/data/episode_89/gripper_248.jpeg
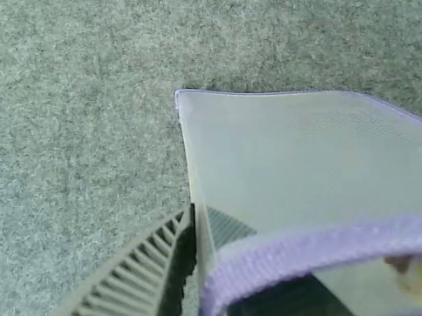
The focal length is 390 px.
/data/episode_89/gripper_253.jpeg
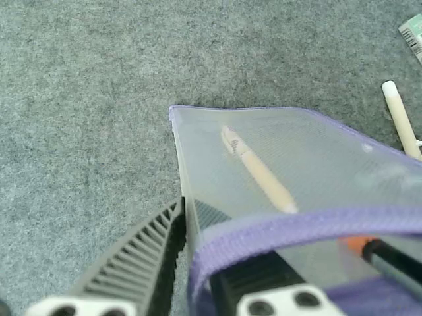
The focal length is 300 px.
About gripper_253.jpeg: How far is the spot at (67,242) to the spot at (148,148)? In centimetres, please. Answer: 11.0
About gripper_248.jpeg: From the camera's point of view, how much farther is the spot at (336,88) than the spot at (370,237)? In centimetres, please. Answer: 19.6
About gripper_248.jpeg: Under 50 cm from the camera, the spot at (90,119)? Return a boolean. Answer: true
